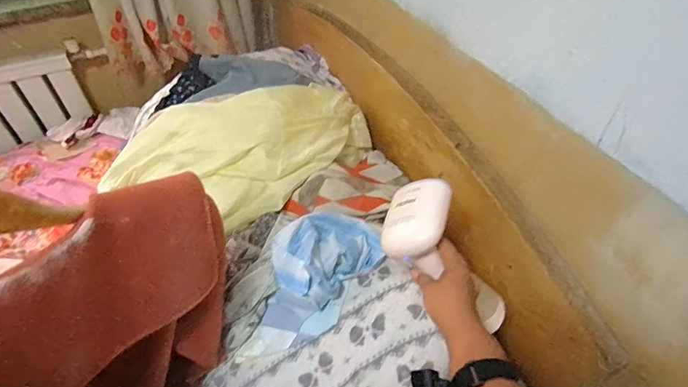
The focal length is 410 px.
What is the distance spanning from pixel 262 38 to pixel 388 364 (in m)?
1.443

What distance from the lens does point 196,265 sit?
0.569 metres

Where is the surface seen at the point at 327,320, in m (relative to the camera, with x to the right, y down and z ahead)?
(-0.029, 0.231, 0.741)

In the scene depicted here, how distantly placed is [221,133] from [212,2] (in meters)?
0.795

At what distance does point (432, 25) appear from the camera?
812 mm

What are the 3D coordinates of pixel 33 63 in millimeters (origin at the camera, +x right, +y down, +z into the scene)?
(-1047, -437, 1341)

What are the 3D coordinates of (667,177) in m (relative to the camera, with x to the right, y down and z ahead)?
(0.392, -0.020, 0.505)

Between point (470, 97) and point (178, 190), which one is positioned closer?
point (178, 190)

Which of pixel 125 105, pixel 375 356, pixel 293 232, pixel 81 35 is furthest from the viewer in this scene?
pixel 125 105

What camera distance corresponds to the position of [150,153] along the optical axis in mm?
823

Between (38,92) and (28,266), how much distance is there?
4.401 ft

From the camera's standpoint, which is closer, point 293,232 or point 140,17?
point 293,232

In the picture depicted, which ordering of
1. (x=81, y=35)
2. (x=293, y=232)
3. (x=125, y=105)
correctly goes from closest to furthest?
(x=293, y=232), (x=81, y=35), (x=125, y=105)

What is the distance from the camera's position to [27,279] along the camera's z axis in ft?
1.231

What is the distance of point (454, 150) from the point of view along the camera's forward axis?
80.3 cm

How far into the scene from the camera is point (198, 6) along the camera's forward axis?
137.8cm

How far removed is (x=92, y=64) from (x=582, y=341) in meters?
1.628

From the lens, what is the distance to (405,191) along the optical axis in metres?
0.621

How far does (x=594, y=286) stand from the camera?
2.154ft

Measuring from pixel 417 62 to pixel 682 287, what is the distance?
61.6cm

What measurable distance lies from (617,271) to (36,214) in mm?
741

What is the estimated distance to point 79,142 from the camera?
1393 millimetres

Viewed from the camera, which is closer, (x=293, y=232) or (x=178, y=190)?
(x=178, y=190)
